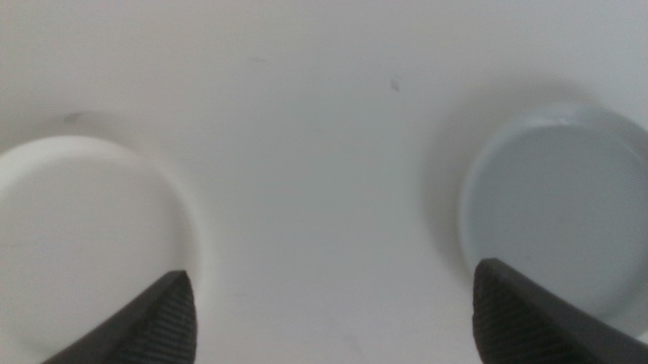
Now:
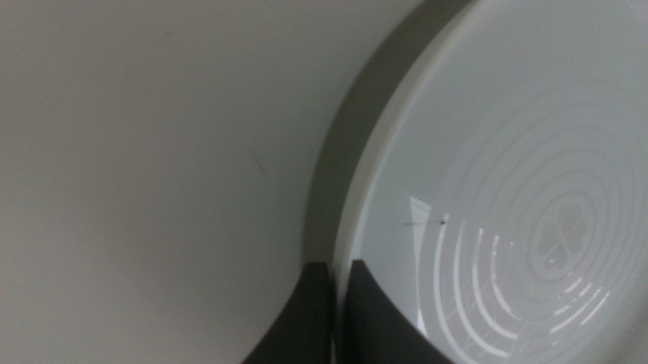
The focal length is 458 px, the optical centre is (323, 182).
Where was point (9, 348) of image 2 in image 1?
[343, 219]
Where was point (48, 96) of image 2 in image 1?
[381, 134]
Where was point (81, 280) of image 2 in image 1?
[374, 201]
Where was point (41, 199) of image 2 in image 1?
[369, 168]
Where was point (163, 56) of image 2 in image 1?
[421, 128]
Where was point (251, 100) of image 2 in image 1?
[450, 149]
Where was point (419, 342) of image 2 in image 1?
on the gripper
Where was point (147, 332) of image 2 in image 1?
[391, 229]
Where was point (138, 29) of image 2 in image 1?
[415, 118]
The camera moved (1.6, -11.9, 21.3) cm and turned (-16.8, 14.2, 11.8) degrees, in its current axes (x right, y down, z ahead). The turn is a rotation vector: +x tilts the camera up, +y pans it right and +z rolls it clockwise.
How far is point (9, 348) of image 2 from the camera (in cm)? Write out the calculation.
Match in image 1: (343, 219)
Lens distortion: small
With the camera's turn undone = (343, 219) rotated by (16.8, -14.2, -11.8) degrees = (221, 90)
Parallax in y = 90 - 348 = -258 px
Pixels from centre = 90 - 182 = -92 px
Depth = (focal length * move down - pixels from centre * move ahead) / parallax = (458 * (-11.9) - (-92) * 21.3) / (-258) = (-5450.2 - (-1959.6)) / (-258) = -3490.6 / (-258) = 13.5 cm
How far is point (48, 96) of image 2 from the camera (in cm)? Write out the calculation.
Match in image 1: (381, 134)
Lens distortion: small
With the camera's turn undone = (381, 134) rotated by (16.8, -14.2, -11.8) degrees = (240, -10)
Parallax in x = 240 - 48 = 192 px
Pixels from centre = 240 - 323 = -83 px
Depth = (focal length * move right - pixels from centre * move ahead) / parallax = (458 * 1.6 - (-83) * 21.3) / 192 = (732.8 - (-1767.9)) / 192 = 2500.7 / 192 = 13.0 cm
